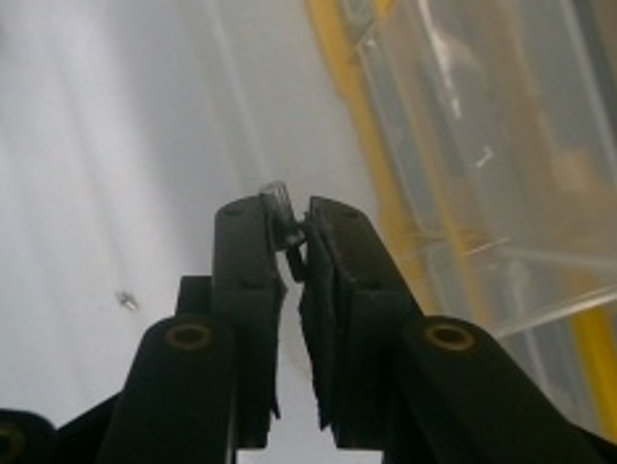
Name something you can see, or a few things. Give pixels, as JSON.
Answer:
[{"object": "small silver metal screw", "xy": [276, 208]}]

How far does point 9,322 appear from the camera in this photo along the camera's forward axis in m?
0.387

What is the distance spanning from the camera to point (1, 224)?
0.385 m

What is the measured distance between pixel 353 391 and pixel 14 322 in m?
0.375

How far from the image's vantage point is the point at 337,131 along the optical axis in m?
0.417

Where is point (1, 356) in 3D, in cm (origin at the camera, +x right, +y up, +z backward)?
(-21.9, -8.9, -38.7)

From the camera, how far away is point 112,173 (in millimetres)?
397

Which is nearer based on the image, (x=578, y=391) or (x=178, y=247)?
(x=578, y=391)

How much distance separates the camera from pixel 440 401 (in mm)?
64

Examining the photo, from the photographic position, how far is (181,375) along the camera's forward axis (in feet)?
0.212

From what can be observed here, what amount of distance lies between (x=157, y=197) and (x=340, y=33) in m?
0.169

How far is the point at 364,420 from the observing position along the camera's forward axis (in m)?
0.086

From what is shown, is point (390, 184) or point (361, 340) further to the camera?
point (390, 184)

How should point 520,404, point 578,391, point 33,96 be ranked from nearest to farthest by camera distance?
1. point 520,404
2. point 578,391
3. point 33,96

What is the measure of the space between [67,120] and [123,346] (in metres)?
0.166

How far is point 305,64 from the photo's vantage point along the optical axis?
0.412 m

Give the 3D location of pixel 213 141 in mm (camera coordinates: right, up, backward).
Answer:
(-69, 64, -408)

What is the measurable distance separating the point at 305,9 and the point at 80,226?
0.221 m
